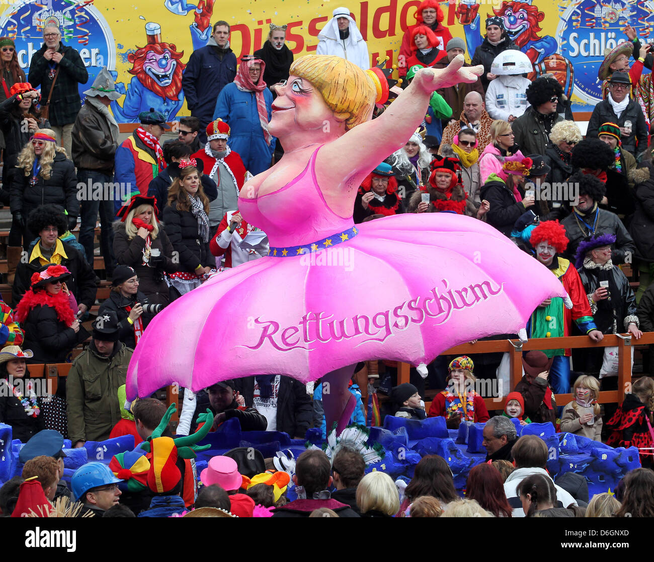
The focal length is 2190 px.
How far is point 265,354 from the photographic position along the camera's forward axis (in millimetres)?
11742

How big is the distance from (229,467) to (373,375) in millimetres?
7649

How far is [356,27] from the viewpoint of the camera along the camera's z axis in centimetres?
2625

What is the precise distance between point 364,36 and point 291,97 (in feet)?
48.0

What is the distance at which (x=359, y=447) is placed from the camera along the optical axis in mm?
13789

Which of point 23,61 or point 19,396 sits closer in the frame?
point 19,396

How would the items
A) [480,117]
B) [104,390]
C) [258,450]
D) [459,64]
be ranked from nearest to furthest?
[459,64], [258,450], [104,390], [480,117]

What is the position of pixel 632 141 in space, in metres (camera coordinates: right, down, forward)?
(3.43, -1.57, 24.64)

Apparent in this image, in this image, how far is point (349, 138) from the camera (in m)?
12.6

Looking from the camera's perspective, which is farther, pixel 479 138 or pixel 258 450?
pixel 479 138

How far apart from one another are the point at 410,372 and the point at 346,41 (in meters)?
7.86

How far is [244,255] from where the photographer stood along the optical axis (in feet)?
65.1

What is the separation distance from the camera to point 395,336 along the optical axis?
11.8m

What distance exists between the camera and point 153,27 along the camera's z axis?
2656cm

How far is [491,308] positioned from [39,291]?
7.02m

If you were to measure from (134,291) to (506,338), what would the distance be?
3349 millimetres

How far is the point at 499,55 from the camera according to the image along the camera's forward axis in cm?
2512

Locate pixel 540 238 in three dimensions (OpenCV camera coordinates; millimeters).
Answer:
(1876, -377, 19281)

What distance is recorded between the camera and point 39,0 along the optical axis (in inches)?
1023

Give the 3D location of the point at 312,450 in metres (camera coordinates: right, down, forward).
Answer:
(-0.08, 0.93, 11.98)
